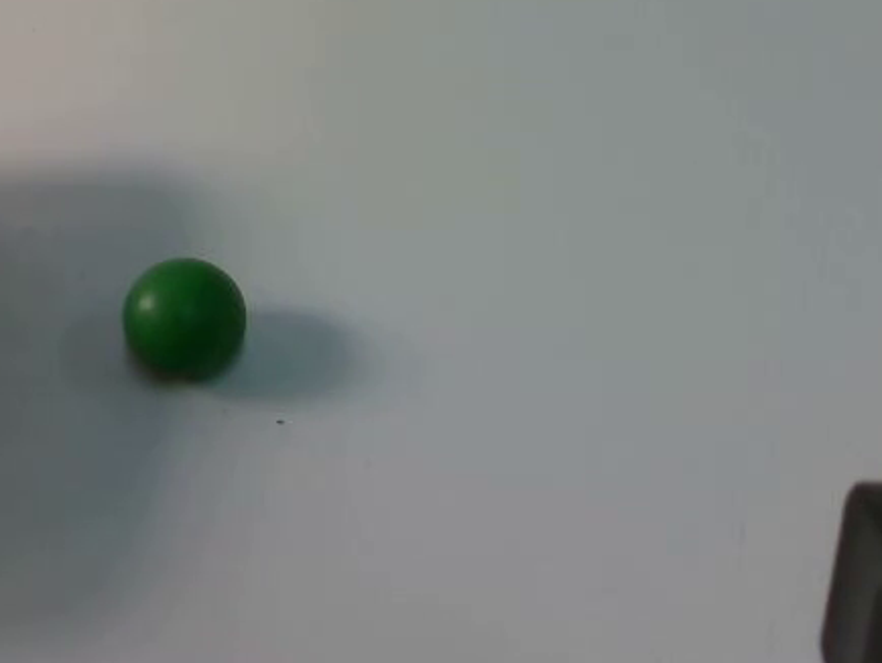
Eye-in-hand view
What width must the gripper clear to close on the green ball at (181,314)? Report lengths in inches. About 1.7 inches
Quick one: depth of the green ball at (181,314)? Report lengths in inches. About 17.4 inches
